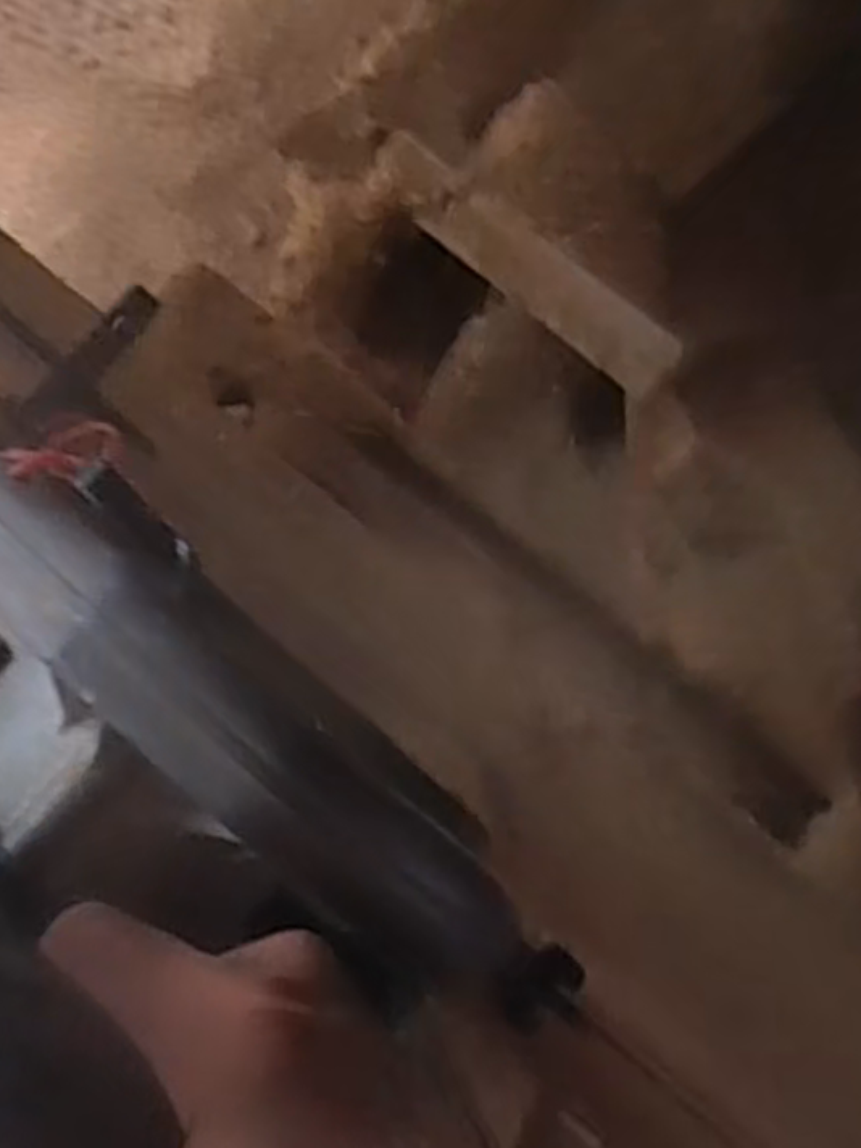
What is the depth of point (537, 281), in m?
0.59
